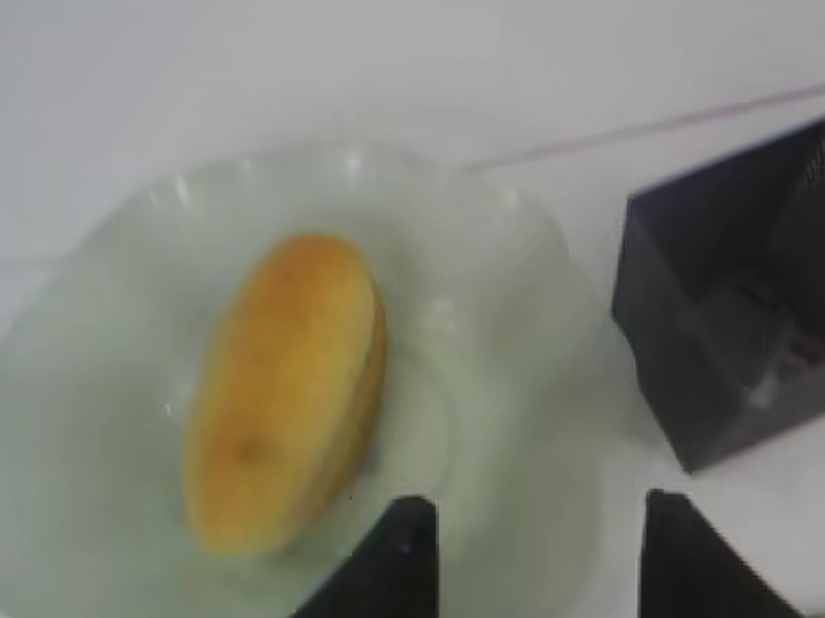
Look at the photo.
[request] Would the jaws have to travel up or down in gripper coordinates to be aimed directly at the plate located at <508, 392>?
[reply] down
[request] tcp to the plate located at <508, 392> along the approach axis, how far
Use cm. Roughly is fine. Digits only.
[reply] 20
